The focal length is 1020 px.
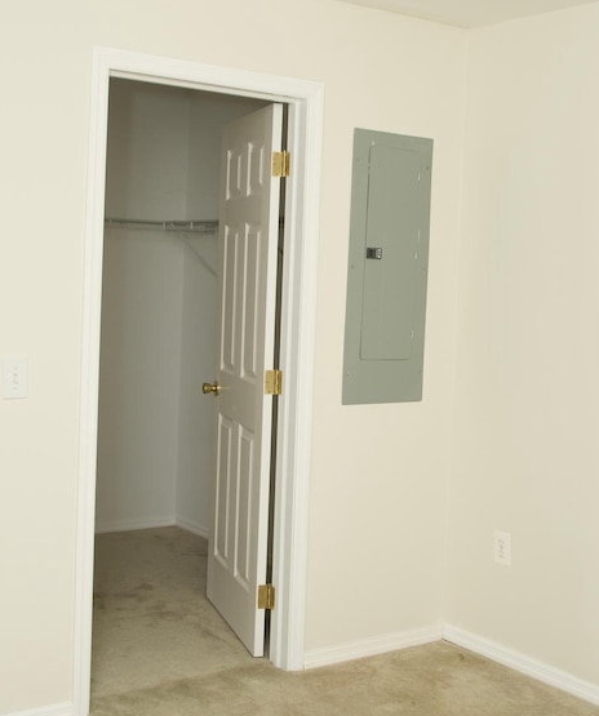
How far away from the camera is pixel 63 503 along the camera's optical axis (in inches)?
126

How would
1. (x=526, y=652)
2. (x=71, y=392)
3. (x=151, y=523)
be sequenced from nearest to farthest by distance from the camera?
(x=71, y=392) → (x=526, y=652) → (x=151, y=523)

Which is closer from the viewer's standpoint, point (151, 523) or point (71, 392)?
point (71, 392)

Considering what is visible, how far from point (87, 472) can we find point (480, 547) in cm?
161

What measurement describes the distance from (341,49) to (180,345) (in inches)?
98.8

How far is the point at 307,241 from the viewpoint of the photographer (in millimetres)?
3643

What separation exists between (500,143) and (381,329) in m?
0.83

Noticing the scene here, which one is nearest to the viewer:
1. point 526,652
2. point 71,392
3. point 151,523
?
point 71,392

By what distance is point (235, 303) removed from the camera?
4098 mm

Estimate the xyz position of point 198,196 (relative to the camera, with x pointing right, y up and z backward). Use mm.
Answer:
(-554, 880, -5631)

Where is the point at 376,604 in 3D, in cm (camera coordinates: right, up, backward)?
(30, -96, -392)

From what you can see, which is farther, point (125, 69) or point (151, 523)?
point (151, 523)

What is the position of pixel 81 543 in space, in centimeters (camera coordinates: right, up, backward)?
(-69, -59, -323)

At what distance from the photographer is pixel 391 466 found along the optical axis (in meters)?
3.93

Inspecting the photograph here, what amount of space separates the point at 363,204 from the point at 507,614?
1640 mm

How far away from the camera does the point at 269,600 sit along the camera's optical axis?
3784 mm

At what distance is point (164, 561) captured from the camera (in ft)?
16.5

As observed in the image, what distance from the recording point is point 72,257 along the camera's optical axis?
3168 mm

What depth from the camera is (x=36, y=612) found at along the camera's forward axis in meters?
3.17

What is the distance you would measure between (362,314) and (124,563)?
198 centimetres

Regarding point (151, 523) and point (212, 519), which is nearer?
point (212, 519)

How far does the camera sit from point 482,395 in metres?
3.95

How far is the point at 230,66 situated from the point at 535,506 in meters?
1.89
